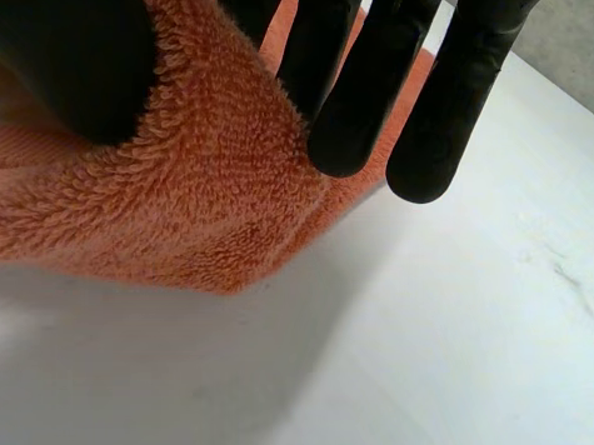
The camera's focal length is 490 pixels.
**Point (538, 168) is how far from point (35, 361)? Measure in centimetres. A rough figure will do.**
35 centimetres.

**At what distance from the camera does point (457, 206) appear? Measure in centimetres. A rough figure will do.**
27 centimetres.

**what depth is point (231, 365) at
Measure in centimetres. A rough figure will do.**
15 centimetres.

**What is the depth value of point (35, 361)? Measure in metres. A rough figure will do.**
0.12 metres.

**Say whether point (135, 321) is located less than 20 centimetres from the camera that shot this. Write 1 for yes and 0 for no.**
1

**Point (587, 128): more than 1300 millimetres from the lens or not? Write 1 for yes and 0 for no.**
0

